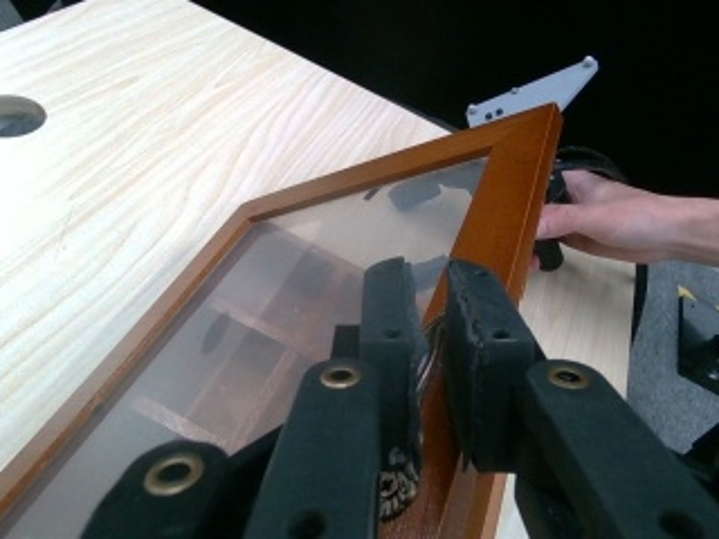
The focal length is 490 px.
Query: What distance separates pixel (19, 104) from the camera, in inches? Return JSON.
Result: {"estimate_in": 15.7}
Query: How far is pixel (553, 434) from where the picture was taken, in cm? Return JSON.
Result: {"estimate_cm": 6.2}
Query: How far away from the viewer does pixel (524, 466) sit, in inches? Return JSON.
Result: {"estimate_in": 3.0}
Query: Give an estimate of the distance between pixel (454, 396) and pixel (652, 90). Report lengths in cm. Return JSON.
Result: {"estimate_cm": 57.6}
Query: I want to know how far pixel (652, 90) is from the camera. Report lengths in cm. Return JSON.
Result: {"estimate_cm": 52.4}
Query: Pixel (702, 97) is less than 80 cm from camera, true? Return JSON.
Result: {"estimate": true}
